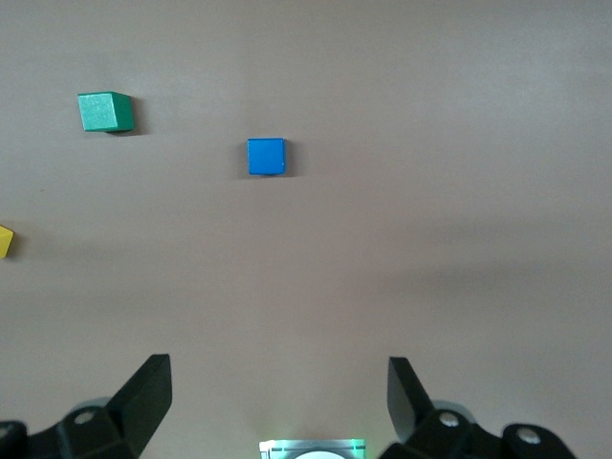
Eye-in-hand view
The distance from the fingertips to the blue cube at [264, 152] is 386 mm.
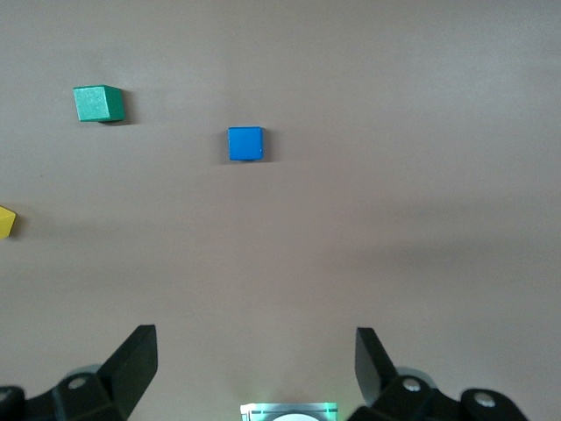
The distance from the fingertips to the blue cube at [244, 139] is 386 mm.
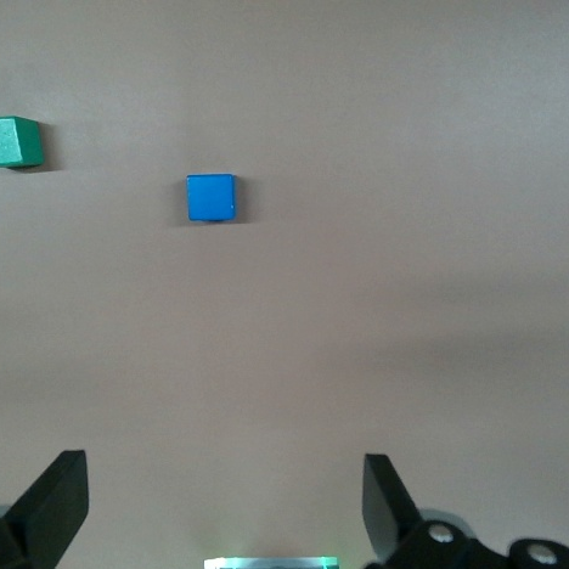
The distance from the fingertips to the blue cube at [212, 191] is 385 mm.
